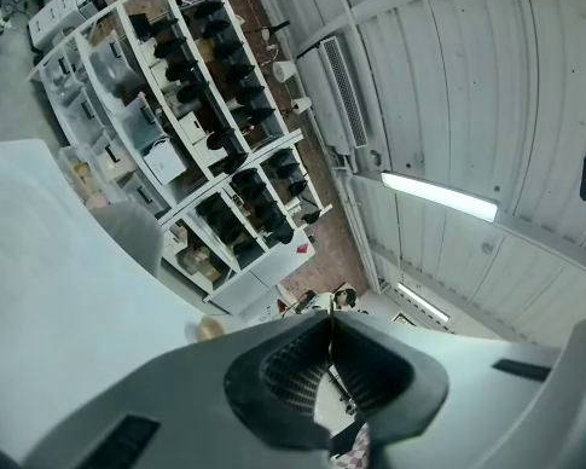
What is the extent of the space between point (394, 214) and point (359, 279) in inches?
108.16

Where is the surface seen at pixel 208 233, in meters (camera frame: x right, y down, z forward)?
(-0.986, 0.002, 2.109)

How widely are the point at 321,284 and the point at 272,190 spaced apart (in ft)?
10.23

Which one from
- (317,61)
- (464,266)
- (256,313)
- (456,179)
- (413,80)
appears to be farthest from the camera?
(256,313)

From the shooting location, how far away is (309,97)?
7.591ft

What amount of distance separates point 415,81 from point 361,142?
102.5 cm

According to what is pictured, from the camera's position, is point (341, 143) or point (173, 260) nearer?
point (173, 260)

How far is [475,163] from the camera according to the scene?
1189mm

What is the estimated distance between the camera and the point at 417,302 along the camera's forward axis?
4.10 metres

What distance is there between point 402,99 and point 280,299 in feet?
11.31

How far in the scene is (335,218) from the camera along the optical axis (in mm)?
3723

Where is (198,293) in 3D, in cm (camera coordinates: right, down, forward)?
(-130.3, 80.6, 242.9)

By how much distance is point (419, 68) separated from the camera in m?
1.07

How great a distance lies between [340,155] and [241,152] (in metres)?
1.66

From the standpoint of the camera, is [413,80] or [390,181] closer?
[413,80]

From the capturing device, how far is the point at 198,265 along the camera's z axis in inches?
86.05

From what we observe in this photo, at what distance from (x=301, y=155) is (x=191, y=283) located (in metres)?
2.52

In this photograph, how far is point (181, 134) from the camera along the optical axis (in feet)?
4.91

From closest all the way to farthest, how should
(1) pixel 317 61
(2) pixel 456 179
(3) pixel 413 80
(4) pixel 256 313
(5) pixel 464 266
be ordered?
1. (3) pixel 413 80
2. (2) pixel 456 179
3. (1) pixel 317 61
4. (5) pixel 464 266
5. (4) pixel 256 313

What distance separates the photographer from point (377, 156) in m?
1.87

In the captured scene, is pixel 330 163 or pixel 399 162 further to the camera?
pixel 330 163

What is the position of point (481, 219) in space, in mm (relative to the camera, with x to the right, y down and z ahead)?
(1699, -105, 1134)

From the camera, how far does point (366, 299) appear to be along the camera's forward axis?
5213 millimetres
